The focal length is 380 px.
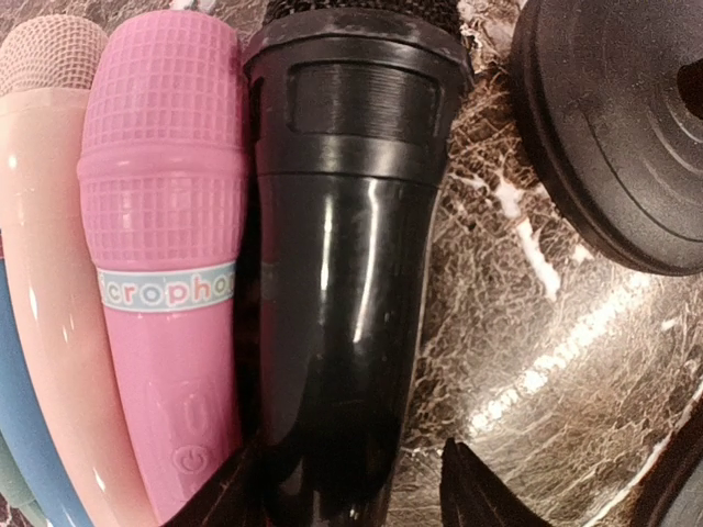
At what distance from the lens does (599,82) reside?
0.253ft

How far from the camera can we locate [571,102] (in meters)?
0.081

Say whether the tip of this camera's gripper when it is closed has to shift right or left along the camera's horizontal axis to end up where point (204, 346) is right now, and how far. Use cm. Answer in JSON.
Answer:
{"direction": "left", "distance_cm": 3.2}

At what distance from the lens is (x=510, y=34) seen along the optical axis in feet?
0.310

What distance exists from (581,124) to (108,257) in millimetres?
118

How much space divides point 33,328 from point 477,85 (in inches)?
5.28

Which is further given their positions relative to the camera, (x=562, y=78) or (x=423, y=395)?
(x=423, y=395)

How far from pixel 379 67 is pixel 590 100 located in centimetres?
6.5

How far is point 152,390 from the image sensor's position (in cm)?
7.2

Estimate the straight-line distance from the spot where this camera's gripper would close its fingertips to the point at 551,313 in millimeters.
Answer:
73

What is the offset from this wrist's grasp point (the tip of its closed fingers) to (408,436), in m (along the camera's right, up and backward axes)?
(0.018, 0.000, -0.018)

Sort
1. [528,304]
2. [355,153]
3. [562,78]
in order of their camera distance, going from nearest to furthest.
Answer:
[355,153] < [562,78] < [528,304]

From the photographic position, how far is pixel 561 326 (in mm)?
102

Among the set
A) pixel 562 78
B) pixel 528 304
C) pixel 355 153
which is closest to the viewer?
pixel 355 153

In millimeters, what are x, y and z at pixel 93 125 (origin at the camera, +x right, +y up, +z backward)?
(-51, 29, -63)

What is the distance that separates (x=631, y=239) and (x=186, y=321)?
114 millimetres

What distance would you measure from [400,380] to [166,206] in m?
0.057

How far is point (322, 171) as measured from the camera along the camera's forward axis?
62 mm

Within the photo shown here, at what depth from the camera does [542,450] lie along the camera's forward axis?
0.106 metres

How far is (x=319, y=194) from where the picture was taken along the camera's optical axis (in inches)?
2.48

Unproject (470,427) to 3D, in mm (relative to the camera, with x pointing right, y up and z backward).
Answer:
(41, -52, -108)

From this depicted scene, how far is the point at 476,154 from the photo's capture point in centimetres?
10.0

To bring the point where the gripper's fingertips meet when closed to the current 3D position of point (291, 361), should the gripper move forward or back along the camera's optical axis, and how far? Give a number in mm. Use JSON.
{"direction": "back", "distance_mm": 24}

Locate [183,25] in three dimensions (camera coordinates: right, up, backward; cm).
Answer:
(-3.4, 5.1, -6.4)

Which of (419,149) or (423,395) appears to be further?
(423,395)

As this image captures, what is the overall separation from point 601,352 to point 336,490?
3.64 inches
